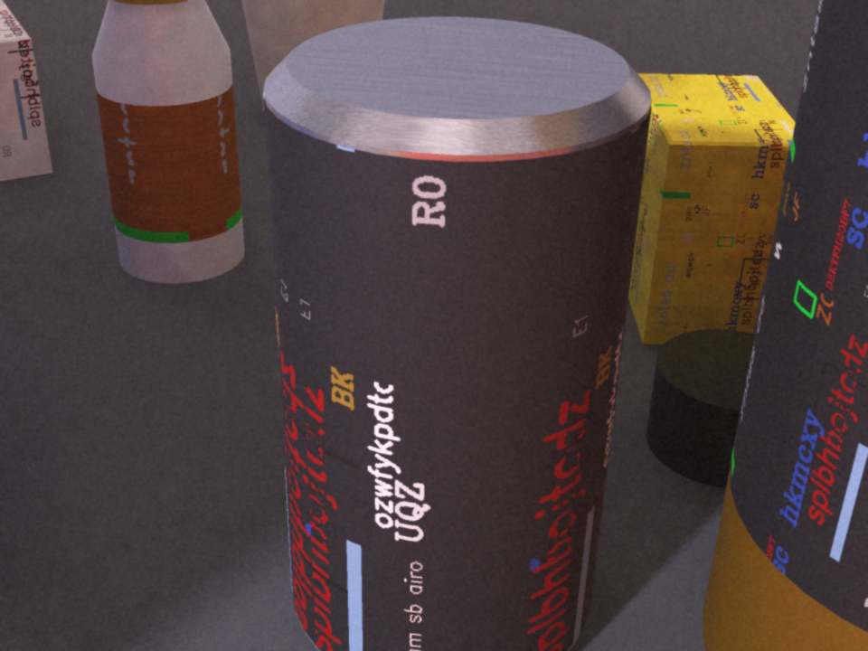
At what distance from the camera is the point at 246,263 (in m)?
0.390

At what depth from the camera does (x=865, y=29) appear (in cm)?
16.0

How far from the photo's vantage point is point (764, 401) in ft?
0.658

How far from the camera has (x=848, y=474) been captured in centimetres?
18.1

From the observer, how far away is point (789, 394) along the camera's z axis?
0.191 metres

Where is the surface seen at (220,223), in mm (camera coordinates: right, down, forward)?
(-72, -34, 374)

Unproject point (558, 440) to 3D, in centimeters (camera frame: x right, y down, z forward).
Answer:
(2.2, 2.0, 19.6)

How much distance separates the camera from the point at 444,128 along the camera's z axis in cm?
16.4

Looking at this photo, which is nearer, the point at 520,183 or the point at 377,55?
the point at 520,183

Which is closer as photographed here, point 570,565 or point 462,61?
point 462,61

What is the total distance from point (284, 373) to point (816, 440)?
0.094 m

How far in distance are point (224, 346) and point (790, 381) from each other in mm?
197

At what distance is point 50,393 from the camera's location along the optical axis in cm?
31.8

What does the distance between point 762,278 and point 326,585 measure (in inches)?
7.07

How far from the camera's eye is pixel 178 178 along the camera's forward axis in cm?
35.8

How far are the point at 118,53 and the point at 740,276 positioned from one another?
0.201 meters

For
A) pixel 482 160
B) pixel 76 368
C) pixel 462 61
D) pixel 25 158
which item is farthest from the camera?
pixel 25 158

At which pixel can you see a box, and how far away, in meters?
[707, 203], 0.323 meters
